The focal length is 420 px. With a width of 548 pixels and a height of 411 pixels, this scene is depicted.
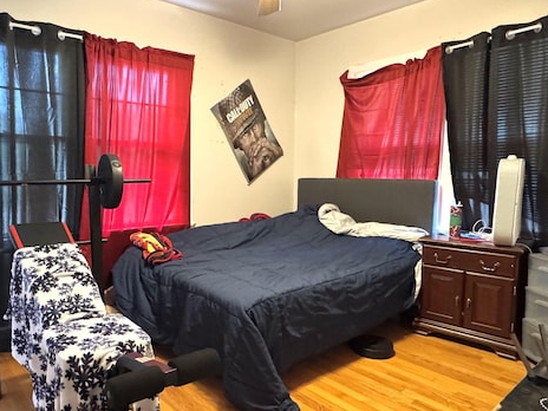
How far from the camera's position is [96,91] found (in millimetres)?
3111

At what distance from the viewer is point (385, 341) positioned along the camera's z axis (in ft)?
9.60

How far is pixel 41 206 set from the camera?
110 inches

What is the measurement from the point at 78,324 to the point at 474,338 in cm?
263

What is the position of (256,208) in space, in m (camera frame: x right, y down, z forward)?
(-0.20, 0.03, 4.57)

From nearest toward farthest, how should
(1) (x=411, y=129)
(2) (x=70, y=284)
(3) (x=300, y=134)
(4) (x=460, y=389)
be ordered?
(2) (x=70, y=284) → (4) (x=460, y=389) → (1) (x=411, y=129) → (3) (x=300, y=134)

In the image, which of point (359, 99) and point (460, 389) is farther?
point (359, 99)

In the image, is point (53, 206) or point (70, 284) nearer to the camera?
point (70, 284)

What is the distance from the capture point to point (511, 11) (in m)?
3.30

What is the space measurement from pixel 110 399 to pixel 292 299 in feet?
4.47

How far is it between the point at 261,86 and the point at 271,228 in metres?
1.60

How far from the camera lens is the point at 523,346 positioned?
9.29ft

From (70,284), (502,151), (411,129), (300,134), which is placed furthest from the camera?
(300,134)

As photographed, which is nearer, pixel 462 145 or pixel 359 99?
pixel 462 145

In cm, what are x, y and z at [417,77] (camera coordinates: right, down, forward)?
(123, -111, 378)

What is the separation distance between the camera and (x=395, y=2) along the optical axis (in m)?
3.81

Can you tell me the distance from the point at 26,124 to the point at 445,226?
3.40 m

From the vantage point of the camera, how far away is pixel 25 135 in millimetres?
2738

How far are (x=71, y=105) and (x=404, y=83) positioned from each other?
9.27 ft

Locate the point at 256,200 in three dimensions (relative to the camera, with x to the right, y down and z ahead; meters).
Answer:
(-0.20, -0.06, 4.55)

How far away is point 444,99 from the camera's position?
3.59 metres

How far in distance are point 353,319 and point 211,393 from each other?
3.19 ft

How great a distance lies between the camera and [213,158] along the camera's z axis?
4.09 meters
